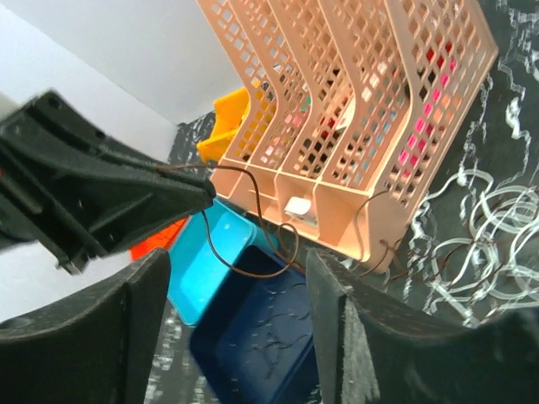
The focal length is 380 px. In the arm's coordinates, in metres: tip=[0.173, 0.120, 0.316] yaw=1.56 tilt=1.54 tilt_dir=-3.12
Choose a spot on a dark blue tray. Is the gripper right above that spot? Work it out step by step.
Dark blue tray: at (250, 346)
Where the gripper would land: (478, 386)
Offset right in the image ≈ -0.274 m
Offset up in the image ≈ 0.096 m
Image right, in the arm's axes = (cos(yaw), sin(yaw)) = (cos(1.56), sin(1.56)) = (0.011, 1.000)
Image up, in the arm's axes = (-sin(yaw), cos(yaw)) = (-1.000, 0.011)
Move = offset right · image right + offset up · image up = -0.274 · (0.011, 1.000) + 0.096 · (-1.000, 0.011) = (-0.099, -0.273) m
New position = tip + move = (0.173, 0.120) + (-0.099, -0.273) = (0.074, -0.153) m
Distance to move = √((-0.099)² + (-0.273)²) = 0.290 m
Lined up (within 0.02 m)? 0.290 ≥ 0.02, so no
